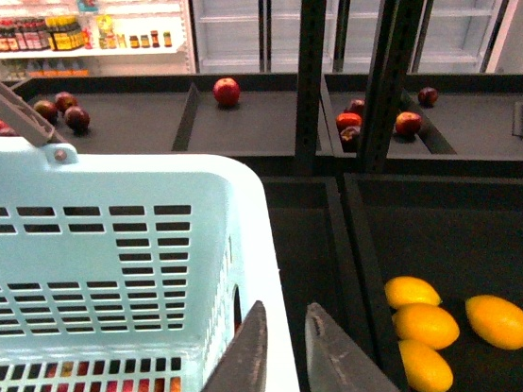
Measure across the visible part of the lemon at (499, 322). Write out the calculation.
True span ~ 6.9 cm
Opposite edges: (489, 343), (509, 302)
Span in pixels = sqrt((509 - 489)**2 + (343 - 302)**2) = 46 px
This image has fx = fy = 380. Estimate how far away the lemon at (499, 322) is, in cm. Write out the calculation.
Distance from the camera = focal length * true span / span in pixels = 380 * 6.9 / 46 = 57.0 cm
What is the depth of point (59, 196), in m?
0.233
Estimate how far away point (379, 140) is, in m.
0.787
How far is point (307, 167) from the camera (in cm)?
84.1
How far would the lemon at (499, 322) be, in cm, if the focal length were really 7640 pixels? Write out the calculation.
Distance from the camera = focal length * true span / span in pixels = 7640 * 6.9 / 46 = 1146.0 cm
